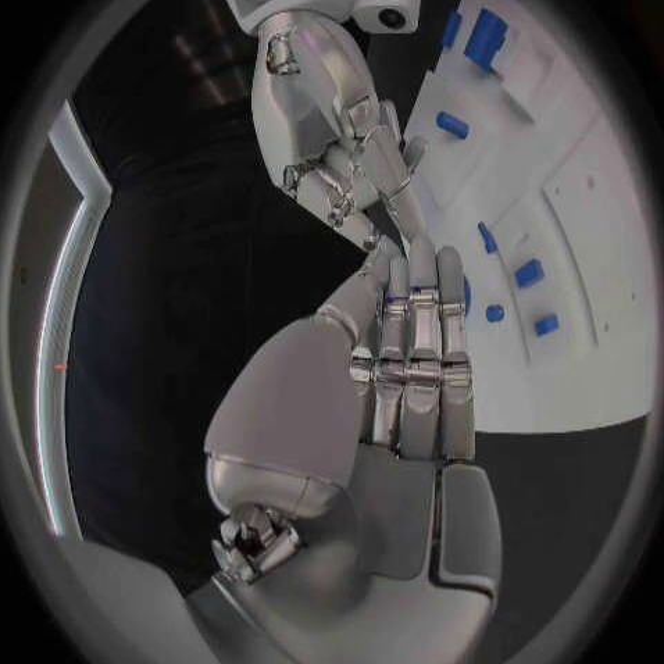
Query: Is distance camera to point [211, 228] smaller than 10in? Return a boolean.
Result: false
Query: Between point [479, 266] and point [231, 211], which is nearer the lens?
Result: point [479, 266]
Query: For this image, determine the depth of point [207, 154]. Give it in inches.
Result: roughly 32.4in
